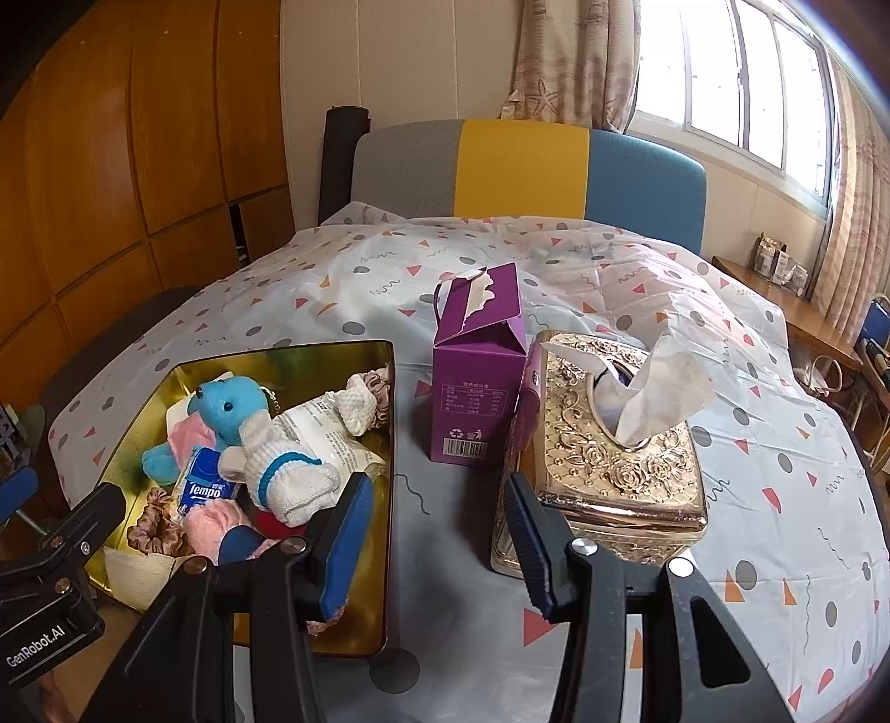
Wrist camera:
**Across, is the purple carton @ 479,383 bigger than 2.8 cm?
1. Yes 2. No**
1

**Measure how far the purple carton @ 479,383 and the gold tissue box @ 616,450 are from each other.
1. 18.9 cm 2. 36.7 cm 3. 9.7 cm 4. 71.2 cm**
3

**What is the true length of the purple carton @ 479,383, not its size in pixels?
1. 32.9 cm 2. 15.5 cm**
2

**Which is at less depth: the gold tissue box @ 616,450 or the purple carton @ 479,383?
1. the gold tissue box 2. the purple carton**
1

